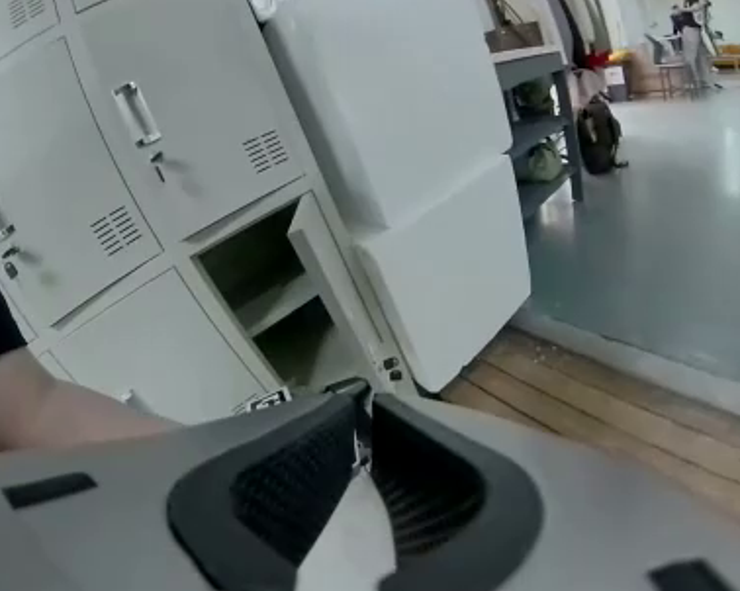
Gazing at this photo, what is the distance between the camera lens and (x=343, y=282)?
64.4 cm

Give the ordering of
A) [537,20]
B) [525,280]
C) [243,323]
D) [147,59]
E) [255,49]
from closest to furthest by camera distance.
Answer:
[147,59], [255,49], [243,323], [525,280], [537,20]

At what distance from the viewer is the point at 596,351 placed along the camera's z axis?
799mm

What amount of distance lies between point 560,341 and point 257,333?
2.992ft

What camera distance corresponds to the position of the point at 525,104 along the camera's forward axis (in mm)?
1343

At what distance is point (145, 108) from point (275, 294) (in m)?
0.486

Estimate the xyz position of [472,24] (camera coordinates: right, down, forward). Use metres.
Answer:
(0.269, -0.670, 0.541)

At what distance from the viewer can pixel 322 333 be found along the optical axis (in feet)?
2.958

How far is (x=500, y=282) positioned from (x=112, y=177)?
0.946 metres

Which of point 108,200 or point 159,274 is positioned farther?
point 159,274

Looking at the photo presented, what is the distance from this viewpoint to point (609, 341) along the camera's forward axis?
0.763m

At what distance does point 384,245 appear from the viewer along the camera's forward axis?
584 mm

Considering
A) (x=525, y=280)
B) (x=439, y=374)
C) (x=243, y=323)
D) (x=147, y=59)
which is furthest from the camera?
(x=525, y=280)

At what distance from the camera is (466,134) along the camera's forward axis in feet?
2.078

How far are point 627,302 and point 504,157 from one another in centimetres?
65.9

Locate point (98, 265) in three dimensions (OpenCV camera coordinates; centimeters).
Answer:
(-44.1, -3.6, 37.7)

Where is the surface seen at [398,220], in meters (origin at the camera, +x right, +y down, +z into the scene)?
(0.060, -0.156, 0.599)

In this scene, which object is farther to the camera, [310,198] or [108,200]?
[310,198]

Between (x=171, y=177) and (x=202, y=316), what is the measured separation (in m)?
0.252

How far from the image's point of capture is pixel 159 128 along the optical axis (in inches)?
14.22

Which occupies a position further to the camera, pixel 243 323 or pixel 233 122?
pixel 243 323

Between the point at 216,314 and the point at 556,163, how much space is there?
5.006 ft

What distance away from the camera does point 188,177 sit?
0.413 metres
